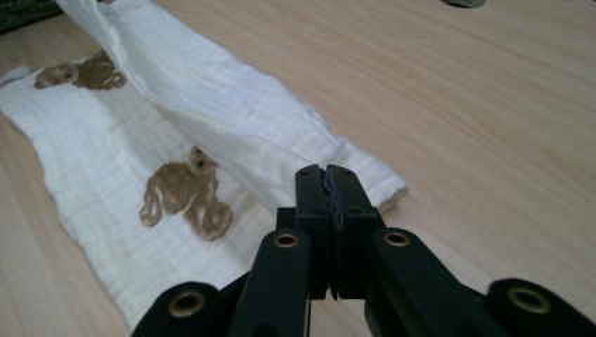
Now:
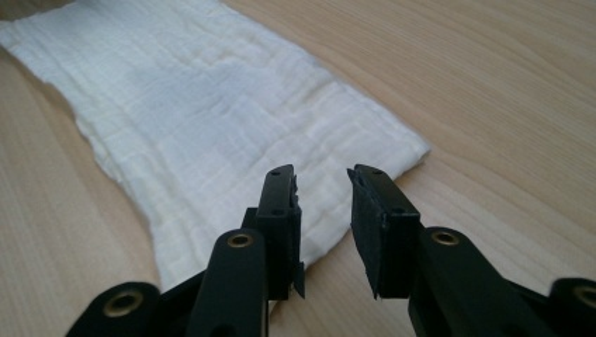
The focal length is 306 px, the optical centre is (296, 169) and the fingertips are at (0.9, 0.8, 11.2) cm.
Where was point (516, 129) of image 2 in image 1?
[455, 193]
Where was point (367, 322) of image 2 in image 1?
out of view
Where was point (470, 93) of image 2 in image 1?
[416, 157]
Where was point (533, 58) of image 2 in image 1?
[471, 124]
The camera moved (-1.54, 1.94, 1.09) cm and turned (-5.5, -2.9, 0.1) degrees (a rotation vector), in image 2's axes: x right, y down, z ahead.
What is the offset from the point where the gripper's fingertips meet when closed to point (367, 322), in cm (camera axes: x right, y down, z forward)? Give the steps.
In image 1: out of view, so can't triangulate
Depth ≈ 12.6 cm
Right of the camera = (x - centre x) · depth / focal length = (367 - 296) · 12.6 / 306 = 2.9 cm
Down from the camera = (y - centre y) · depth / focal length = (322 - 169) · 12.6 / 306 = 6.3 cm
From the fingertips = (right, down, depth) - fingertips = (2.9, 6.3, 12.6) - (0.9, 0.8, 11.2) = (2.0, 5.5, 1.4) cm
Between the fingers? no
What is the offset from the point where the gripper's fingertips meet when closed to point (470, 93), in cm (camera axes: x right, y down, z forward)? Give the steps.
In image 1: (416, 157)
Lens distortion: small
Without the rotation = (416, 157) rotated by (5.5, 2.9, -0.1) degrees = (435, 127)
Shift in x = 435 - 470 = -35 px
Pixels from centre = 435 - 296 = 139 px
Depth = (focal length · move right - pixels from centre · move ahead) / shift = (306 · (-1.54) - 139 · 1.09) / (-35) = (-471.24 - 151.51) / (-35) = -622.75 / (-35) = 17.8 cm
Right of the camera = (x - centre x) · depth / focal length = (470 - 296) · 17.8 / 306 = 10.1 cm
Down from the camera = (y - centre y) · depth / focal length = (93 - 169) · 17.8 / 306 = -4.4 cm
From the fingertips = (right, down, depth) - fingertips = (10.1, -4.4, 17.8) - (0.9, 0.8, 11.2) = (9.2, -5.2, 6.6) cm
Between the fingers? no
